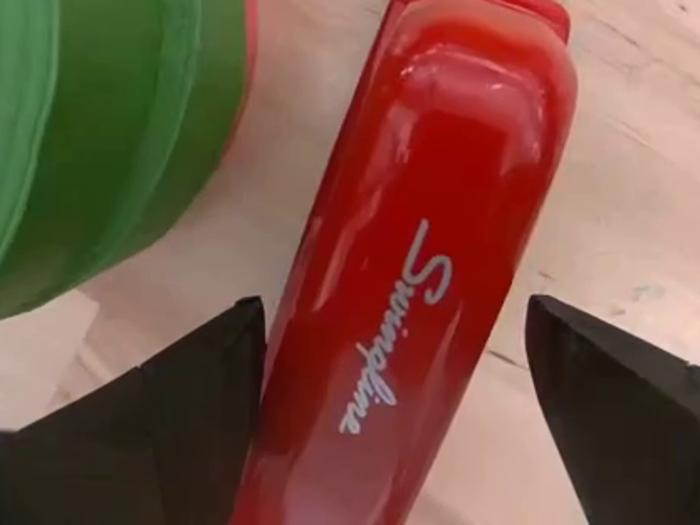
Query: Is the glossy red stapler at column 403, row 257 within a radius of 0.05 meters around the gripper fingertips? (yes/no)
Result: Yes.
